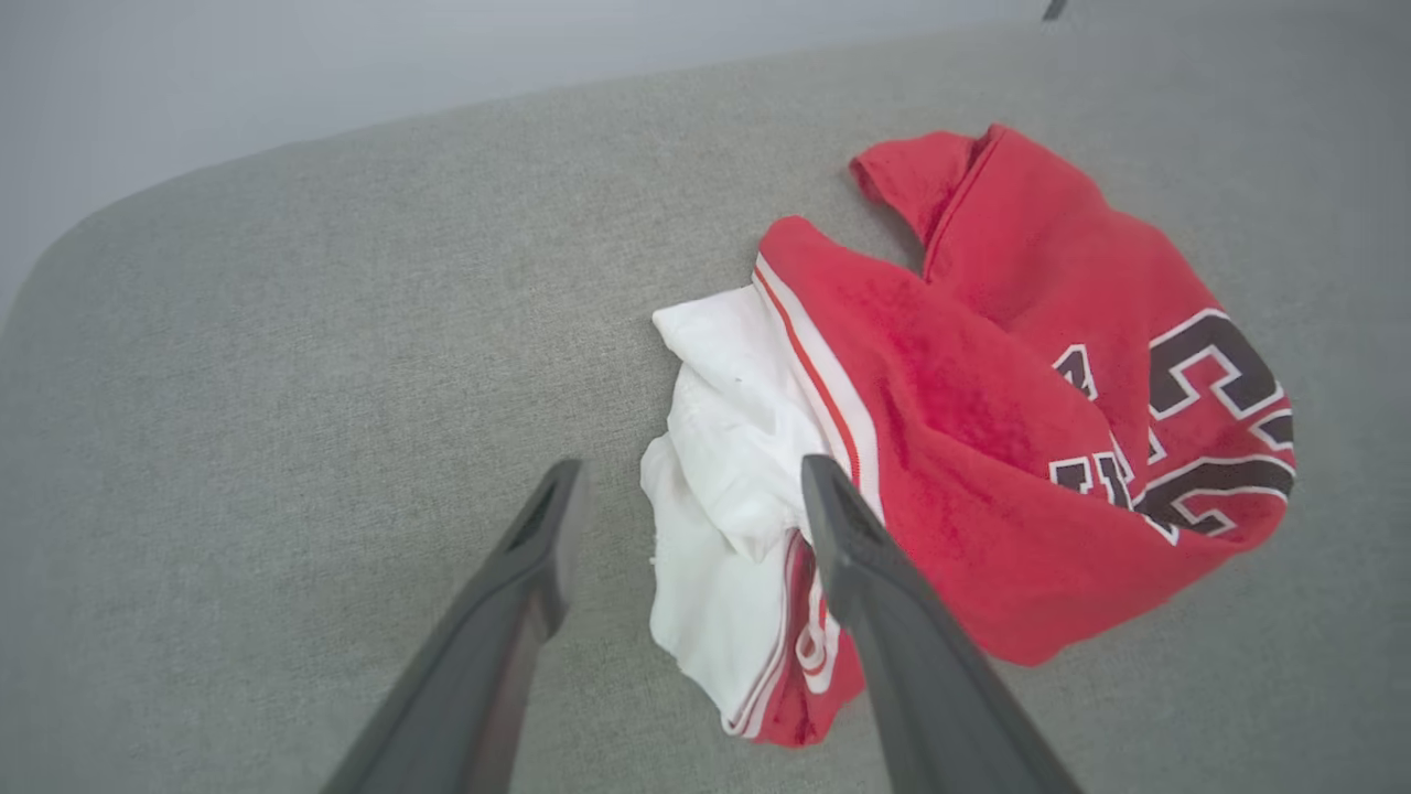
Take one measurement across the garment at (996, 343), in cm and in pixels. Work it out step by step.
Physical span: about 22.9 cm
Endpoints: (856, 160), (1183, 586)
Apparent span = sqrt((1183 - 856)^2 + (586 - 160)^2) = 537 px
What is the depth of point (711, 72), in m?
0.35
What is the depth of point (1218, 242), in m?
0.29
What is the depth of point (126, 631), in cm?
21.8
